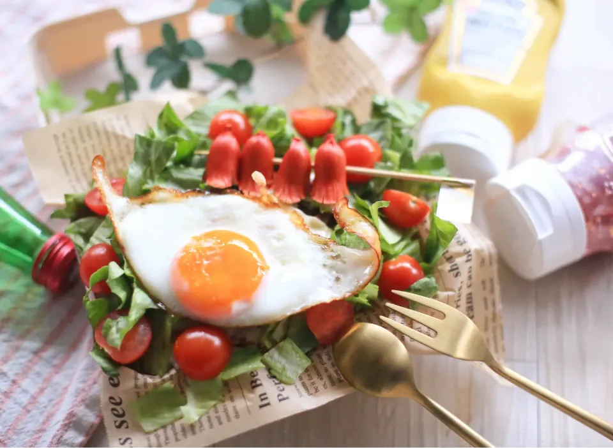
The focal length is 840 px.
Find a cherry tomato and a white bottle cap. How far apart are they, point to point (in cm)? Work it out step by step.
Cherry tomato: at (202, 352), depth ≈ 35.4 cm
White bottle cap: at (535, 219), depth ≈ 41.3 cm
Offset in the image plane ≈ 16.6 cm
Depth offset = 41.3 − 35.4 = 5.9 cm
Total distance = √(offset in the image plane² + depth offset²) = √(16.6² + 5.9²) = 17.6 cm
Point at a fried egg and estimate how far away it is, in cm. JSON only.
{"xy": [235, 253], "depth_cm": 36.4}
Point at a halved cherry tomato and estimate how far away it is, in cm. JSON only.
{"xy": [129, 341], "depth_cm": 35.9}
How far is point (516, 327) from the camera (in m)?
0.428
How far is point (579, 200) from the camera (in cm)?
41.1
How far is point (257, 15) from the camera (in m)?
0.485
